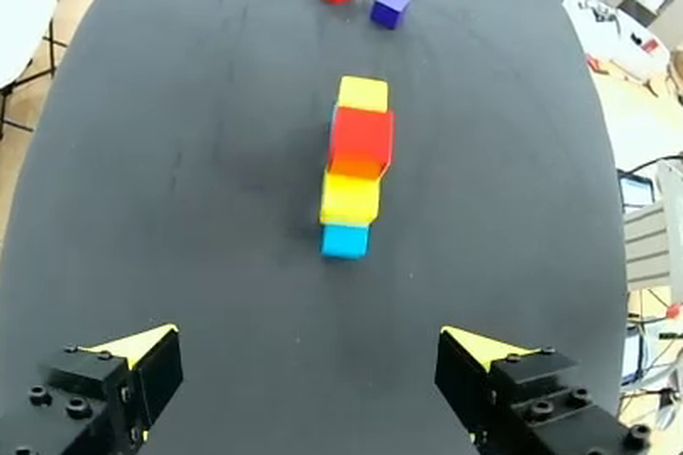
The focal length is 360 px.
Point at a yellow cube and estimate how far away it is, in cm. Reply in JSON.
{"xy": [349, 198], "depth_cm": 20.4}
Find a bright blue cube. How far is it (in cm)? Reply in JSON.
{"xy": [342, 241], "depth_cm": 25.5}
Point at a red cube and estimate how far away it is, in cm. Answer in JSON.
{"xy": [360, 148], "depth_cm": 18.1}
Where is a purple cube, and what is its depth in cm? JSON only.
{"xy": [389, 4], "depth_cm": 32.4}
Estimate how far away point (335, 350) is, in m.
0.262
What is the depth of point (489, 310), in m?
0.274
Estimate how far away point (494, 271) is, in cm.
28.4
